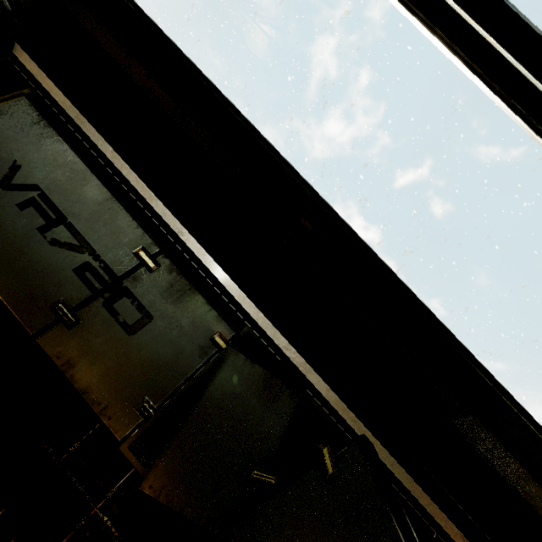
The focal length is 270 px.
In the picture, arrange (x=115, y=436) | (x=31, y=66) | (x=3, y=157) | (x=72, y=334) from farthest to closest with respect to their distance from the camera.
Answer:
(x=31, y=66)
(x=3, y=157)
(x=72, y=334)
(x=115, y=436)

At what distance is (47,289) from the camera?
1.09 metres

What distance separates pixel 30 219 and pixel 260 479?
1.43m

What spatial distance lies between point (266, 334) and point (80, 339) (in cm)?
75

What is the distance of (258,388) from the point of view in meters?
1.17

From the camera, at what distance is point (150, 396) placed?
3.51 feet

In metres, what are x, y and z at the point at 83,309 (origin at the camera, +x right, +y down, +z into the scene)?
(-0.76, 0.16, 1.10)

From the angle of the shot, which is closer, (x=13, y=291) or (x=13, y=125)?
(x=13, y=291)

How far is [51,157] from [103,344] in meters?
0.91

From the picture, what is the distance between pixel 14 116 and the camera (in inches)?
50.4

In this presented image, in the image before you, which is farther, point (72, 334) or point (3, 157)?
point (3, 157)

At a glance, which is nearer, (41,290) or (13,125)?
(41,290)

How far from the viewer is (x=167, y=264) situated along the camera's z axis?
1.25 meters

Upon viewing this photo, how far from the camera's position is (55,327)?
1.06 m

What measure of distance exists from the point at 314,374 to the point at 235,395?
1.17 feet

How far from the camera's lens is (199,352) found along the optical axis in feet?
3.83

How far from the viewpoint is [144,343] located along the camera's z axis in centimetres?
112

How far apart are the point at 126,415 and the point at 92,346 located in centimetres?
30

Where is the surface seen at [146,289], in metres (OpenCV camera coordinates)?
(-0.55, 0.08, 1.19)

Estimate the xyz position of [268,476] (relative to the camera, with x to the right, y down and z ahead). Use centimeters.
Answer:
(-1, 80, 106)

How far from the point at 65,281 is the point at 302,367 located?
1.07 m

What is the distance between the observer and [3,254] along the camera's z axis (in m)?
1.09

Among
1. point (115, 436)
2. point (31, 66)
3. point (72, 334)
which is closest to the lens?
point (115, 436)
